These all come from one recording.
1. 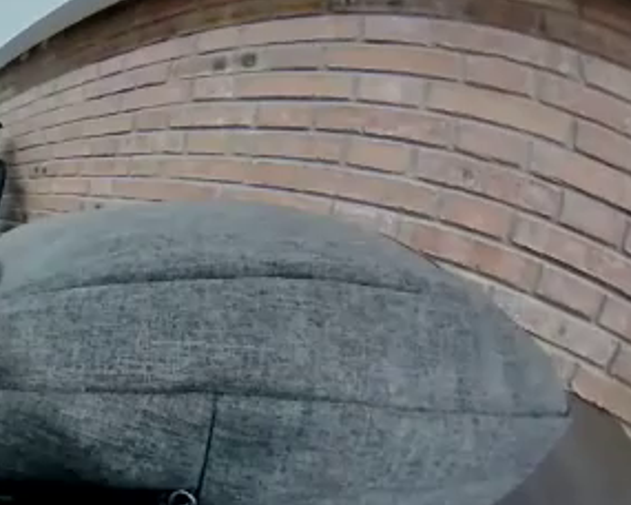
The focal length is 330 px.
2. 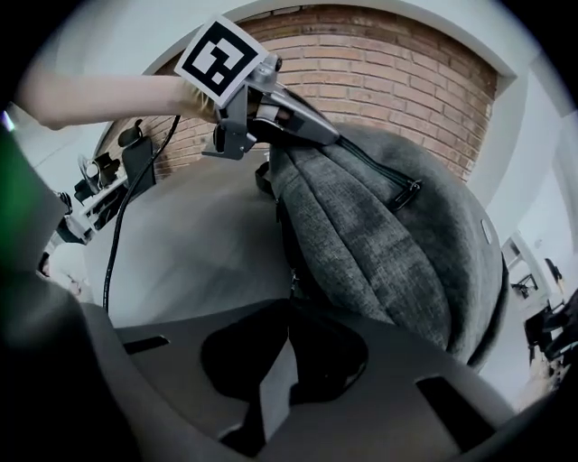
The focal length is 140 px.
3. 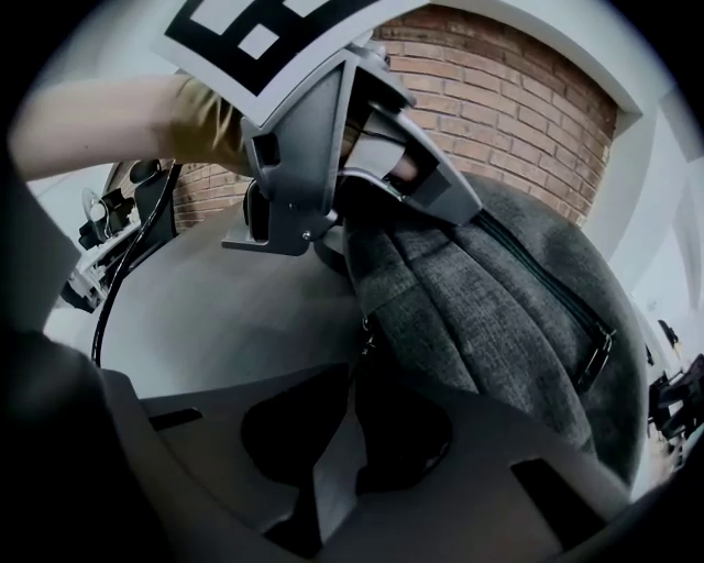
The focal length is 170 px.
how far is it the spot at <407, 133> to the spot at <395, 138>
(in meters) about 0.006m
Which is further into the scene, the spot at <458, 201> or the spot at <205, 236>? the spot at <205, 236>
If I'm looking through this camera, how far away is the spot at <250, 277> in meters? about 0.235m
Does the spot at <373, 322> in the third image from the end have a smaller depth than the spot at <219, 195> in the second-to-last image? yep
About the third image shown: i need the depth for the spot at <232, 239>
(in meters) about 0.111m
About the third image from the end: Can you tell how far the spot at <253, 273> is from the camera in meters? about 0.121m
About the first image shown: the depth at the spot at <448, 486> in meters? about 0.118m
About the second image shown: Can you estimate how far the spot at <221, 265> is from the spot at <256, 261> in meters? about 0.052m
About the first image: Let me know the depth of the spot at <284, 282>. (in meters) about 0.124m
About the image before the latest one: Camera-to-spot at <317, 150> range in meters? about 0.155m
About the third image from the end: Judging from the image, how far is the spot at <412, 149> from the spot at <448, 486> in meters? about 0.574m
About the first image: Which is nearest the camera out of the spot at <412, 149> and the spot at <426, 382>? the spot at <426, 382>
